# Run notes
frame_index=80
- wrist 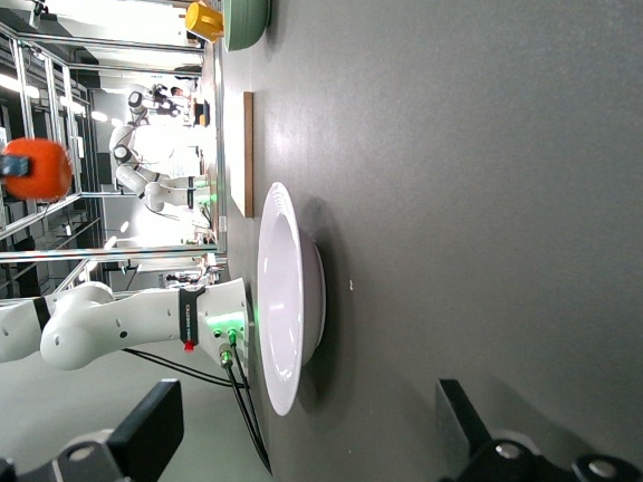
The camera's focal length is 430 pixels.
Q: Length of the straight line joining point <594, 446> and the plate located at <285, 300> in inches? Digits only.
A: 14.7
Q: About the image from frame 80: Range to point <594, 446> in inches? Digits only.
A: 4.9
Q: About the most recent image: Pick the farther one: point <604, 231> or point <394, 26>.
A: point <394, 26>
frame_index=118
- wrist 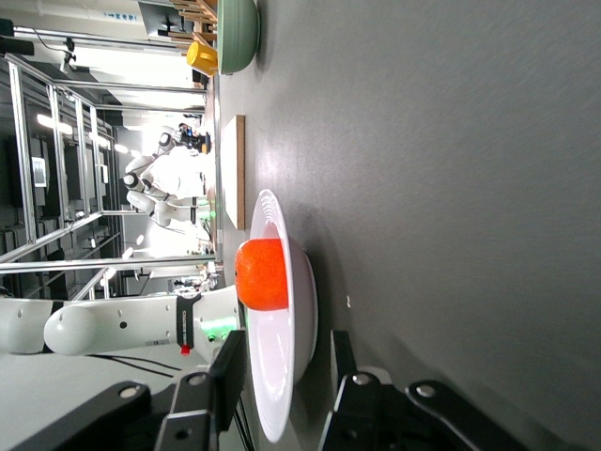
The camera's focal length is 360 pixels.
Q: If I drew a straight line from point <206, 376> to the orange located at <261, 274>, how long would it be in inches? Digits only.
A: 6.9
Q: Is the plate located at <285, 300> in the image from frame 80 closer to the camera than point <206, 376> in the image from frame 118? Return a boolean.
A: False
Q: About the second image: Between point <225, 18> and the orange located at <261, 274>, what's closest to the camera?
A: orange located at <261, 274>
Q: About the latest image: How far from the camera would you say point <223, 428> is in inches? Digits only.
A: 4.9
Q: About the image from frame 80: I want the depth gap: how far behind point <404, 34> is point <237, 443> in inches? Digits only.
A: 23.8
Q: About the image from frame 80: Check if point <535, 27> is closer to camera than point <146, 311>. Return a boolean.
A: True
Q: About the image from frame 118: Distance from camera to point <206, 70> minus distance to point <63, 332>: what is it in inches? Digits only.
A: 11.1
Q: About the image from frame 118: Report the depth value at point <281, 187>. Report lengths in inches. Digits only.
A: 16.8
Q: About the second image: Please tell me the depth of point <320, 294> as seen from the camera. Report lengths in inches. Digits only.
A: 11.7
